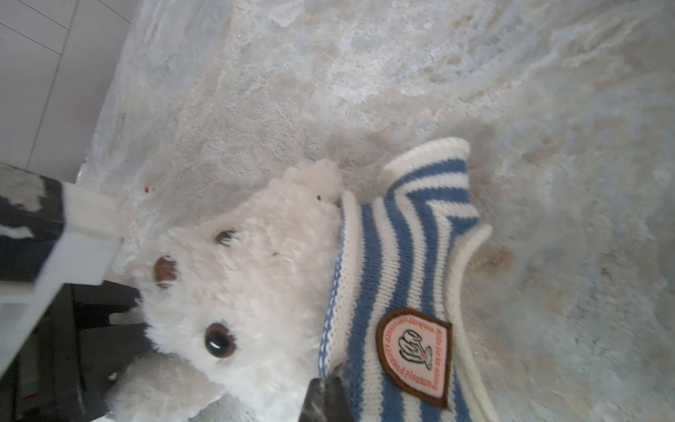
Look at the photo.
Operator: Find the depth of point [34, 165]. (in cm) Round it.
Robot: 45 centimeters.
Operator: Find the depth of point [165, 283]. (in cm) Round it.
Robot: 11 centimeters.
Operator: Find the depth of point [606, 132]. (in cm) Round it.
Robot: 16 centimeters.
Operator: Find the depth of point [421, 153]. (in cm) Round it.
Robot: 17 centimeters.
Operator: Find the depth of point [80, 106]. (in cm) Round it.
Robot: 47 centimeters.
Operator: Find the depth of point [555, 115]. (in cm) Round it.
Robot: 17 centimeters.
